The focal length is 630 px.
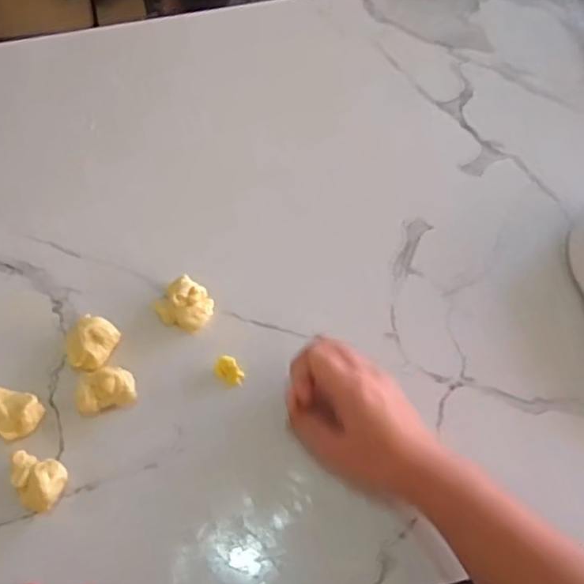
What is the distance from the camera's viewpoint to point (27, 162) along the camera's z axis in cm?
55.5

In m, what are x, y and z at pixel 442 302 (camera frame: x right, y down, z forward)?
(0.119, 0.012, 0.532)

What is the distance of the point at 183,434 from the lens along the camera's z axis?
17.77 inches

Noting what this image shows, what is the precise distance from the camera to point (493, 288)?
0.548 meters

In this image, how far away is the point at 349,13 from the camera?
70.0 cm

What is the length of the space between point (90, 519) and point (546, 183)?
1.603ft

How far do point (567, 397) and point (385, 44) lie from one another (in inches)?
15.50

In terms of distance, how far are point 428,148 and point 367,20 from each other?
173mm

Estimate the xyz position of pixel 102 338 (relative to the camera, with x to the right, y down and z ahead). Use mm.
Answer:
(-148, 38, 462)

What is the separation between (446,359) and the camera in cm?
50.7

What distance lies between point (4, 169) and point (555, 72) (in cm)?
53.8

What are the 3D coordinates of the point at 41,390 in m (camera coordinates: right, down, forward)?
(-0.193, 0.077, 0.452)

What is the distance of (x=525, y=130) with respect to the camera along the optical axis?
633 millimetres

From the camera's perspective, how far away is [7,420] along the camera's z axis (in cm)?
42.1

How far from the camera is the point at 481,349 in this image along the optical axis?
51.5 cm

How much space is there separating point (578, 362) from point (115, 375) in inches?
14.25

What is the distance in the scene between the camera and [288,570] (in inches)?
16.98
